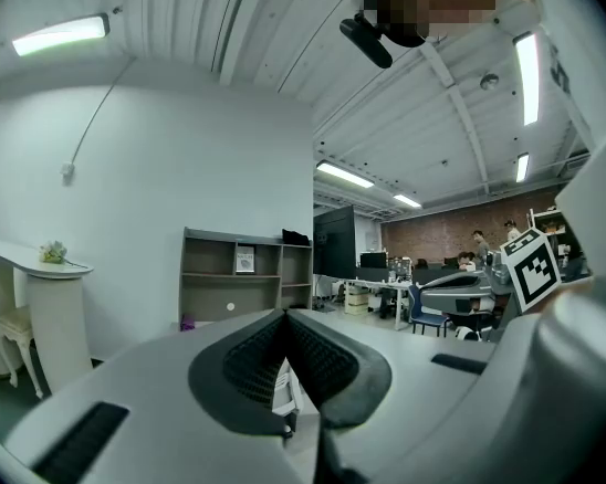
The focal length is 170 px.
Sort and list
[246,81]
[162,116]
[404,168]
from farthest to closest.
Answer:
1. [404,168]
2. [246,81]
3. [162,116]

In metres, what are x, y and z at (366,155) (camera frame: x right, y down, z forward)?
(1.171, -1.540, 2.700)

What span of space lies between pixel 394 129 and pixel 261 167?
210.8 centimetres

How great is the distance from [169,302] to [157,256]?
0.292m

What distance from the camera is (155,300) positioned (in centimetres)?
78.6

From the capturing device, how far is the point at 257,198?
1.185 m

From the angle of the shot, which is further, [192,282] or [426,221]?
[426,221]

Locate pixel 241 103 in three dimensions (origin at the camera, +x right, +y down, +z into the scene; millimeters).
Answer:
(-535, -1241, 1145)

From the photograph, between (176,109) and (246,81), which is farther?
(246,81)

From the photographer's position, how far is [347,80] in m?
1.266

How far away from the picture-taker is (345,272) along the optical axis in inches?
62.78

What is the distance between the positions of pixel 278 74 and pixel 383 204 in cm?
452.2

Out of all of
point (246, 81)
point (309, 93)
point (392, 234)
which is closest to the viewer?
point (246, 81)

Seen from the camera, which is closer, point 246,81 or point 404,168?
point 246,81

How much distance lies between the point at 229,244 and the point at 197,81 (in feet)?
4.946

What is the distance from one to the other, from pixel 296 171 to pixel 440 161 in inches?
126.82

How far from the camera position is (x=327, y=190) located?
12.847 feet

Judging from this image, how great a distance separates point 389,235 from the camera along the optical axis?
5.598m

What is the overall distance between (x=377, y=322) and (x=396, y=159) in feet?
10.193

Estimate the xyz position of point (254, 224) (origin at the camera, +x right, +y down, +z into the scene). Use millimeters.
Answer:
(-346, -121, 1167)

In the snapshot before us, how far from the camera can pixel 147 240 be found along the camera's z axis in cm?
77.8

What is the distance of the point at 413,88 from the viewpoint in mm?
1254

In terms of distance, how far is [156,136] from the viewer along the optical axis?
30.73 inches
